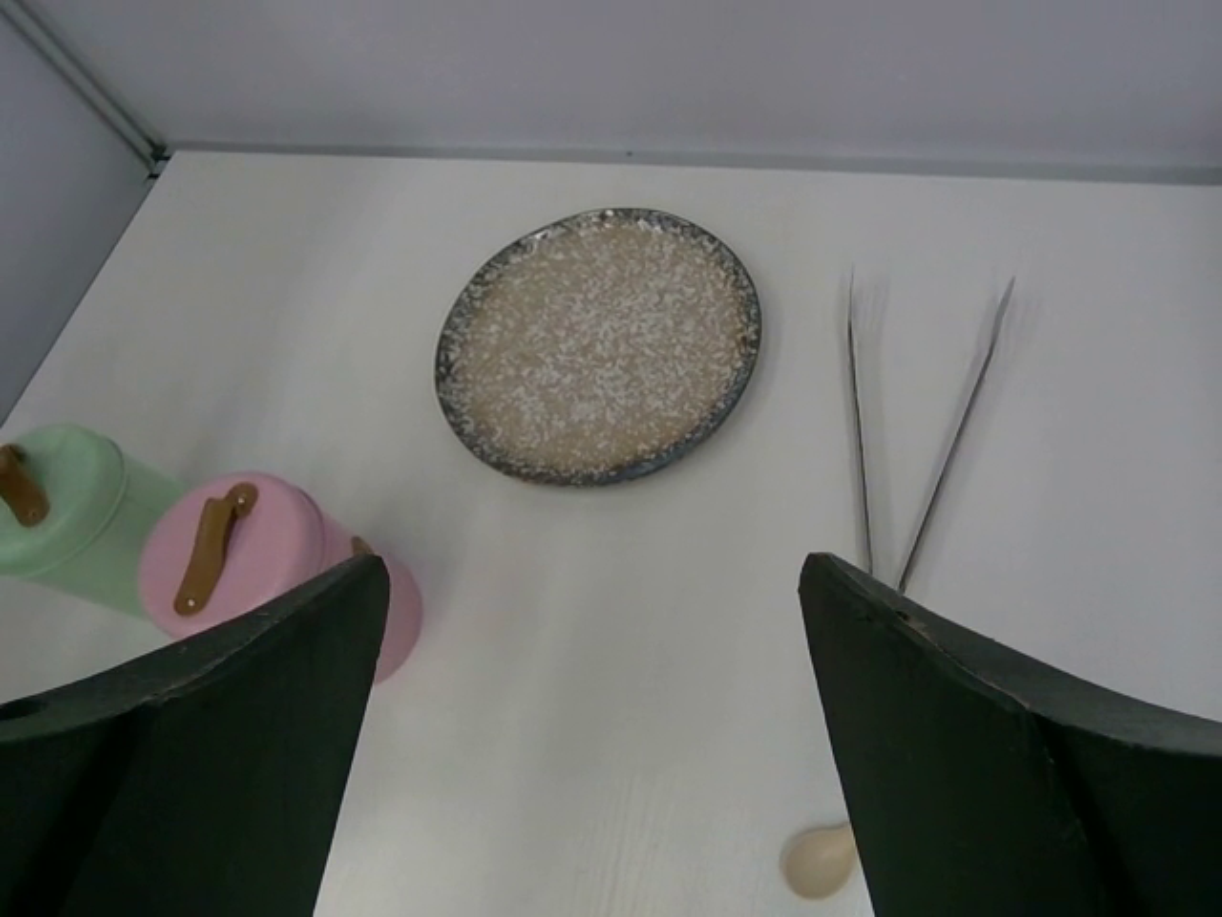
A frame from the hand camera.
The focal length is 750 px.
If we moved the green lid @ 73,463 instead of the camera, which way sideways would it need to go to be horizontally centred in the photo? right
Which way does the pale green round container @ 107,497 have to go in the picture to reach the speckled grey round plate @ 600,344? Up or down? up
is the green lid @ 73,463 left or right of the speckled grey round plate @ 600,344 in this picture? left
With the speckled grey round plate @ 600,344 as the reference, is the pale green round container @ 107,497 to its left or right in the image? left
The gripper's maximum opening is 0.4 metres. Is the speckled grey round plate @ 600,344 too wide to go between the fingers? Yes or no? no
